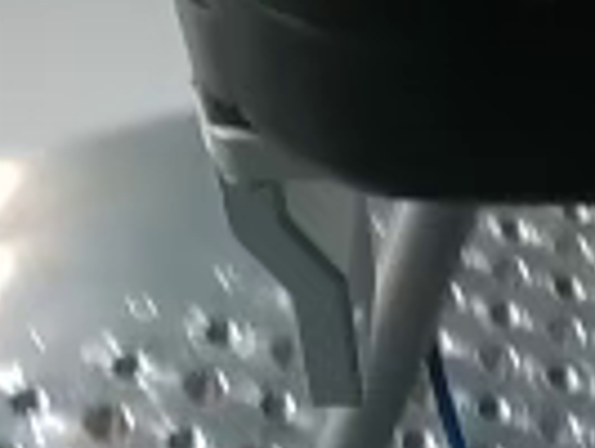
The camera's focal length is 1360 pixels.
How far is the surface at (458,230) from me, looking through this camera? 18.5 cm
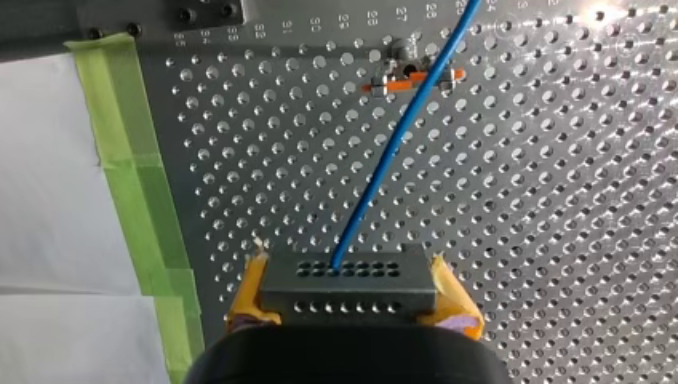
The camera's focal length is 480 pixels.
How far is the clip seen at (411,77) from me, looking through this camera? 18.9 cm
